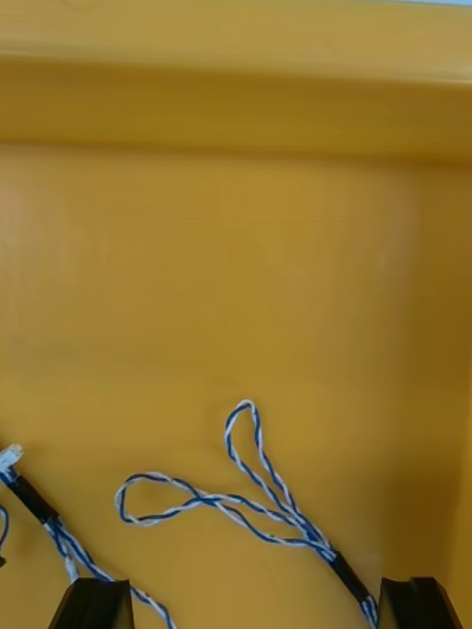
Work out how far pixel (x=238, y=127) is from the camera's viewpoint. [cm]

14.3cm

Would you say pixel (x=127, y=327) lies more than 10cm from where the camera is? True or false?

true

camera distance: pixel (x=442, y=532) less than pixel (x=187, y=130)? True or false?

false

Taking depth into account, what's the distance between pixel (x=127, y=327) and pixel (x=442, y=532) in cm?

12.8cm

how far away is pixel (x=236, y=330) from the camera in this shot
[cm]

17.5cm

Say whether pixel (x=263, y=253) is located less than 7.7cm from the camera that shot this. True or false?

false

